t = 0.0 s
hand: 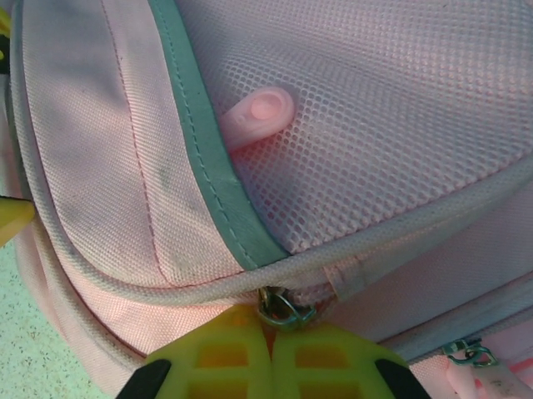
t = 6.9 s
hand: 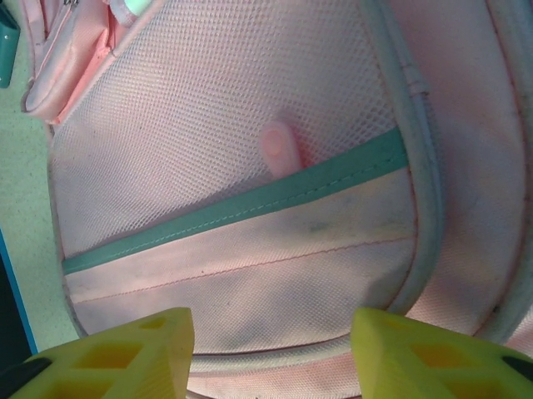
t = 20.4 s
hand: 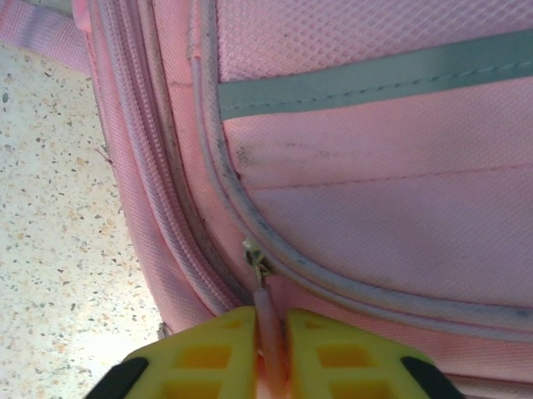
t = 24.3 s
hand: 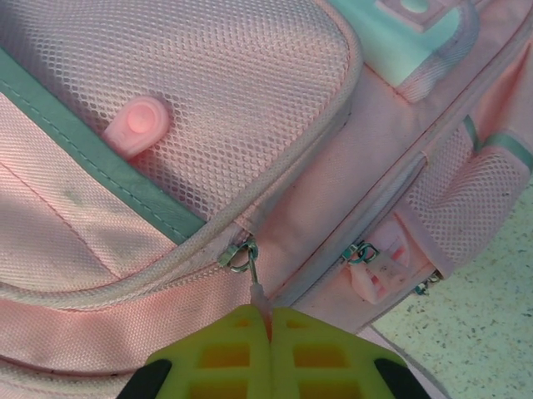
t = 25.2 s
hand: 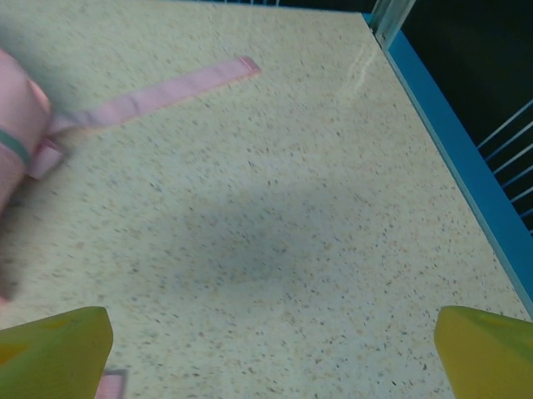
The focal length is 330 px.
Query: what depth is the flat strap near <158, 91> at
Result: 31.8 centimetres
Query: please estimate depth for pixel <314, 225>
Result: 27.8 centimetres
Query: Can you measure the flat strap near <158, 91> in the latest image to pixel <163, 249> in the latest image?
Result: 16.5 centimetres
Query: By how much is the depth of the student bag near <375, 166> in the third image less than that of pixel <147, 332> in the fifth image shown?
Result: 13.6 centimetres
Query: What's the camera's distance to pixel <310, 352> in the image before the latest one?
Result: 7.0 centimetres
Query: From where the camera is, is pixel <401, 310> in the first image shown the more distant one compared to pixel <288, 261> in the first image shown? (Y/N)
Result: Y
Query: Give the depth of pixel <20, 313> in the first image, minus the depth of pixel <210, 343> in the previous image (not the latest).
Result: 20.7 centimetres
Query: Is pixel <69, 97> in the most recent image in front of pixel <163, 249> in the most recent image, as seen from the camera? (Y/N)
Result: N
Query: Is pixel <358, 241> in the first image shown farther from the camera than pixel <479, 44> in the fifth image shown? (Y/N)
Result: N
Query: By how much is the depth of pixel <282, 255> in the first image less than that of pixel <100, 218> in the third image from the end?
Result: 11.3 centimetres
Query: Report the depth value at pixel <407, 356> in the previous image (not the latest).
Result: 22.5 centimetres
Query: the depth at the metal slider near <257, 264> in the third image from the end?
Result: 8.5 centimetres
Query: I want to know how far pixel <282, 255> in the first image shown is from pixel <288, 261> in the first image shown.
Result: 0.2 centimetres
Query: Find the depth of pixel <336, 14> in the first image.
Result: 9.7 centimetres
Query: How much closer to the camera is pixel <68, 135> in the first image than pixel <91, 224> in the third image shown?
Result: 8.4 centimetres
